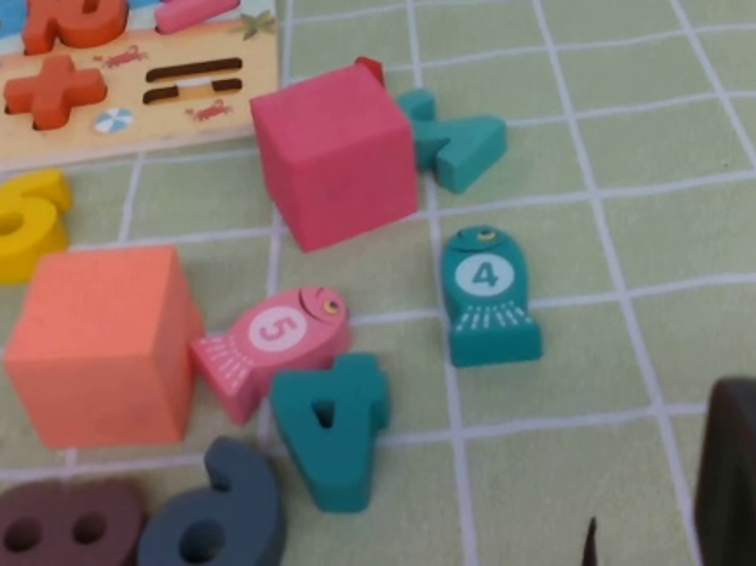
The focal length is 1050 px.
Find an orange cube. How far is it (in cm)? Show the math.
Position in the image: (103, 343)
Edge pixels: (98, 250), (108, 447)
Size in pixels = √((108 - 98)² + (447 - 250)²) = 197 px
Real size ≈ 5.0 cm
Depth = focal length × real size / size in pixels = 1050 × 5.0 / 197 = 26.6 cm
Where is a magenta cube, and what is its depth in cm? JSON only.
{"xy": [335, 155], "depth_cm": 29.4}
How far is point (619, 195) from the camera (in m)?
0.316
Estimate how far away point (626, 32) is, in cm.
37.9
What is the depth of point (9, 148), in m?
0.372
